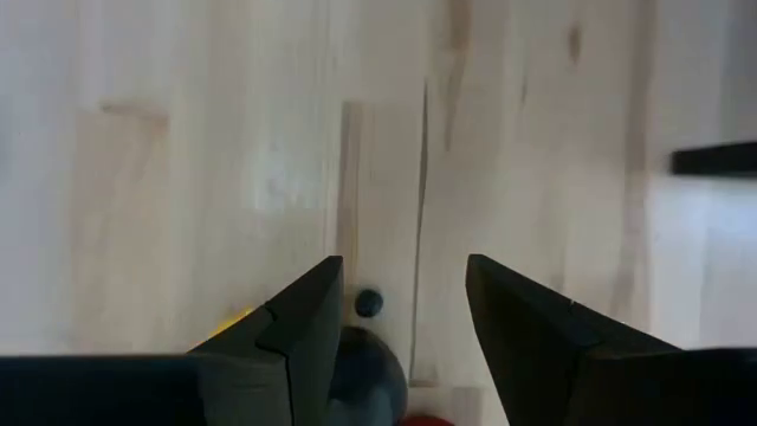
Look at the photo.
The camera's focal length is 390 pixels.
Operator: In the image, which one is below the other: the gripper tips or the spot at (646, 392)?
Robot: the spot at (646, 392)
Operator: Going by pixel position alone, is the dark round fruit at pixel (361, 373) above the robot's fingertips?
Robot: no
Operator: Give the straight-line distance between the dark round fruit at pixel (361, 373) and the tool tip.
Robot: 8.6cm
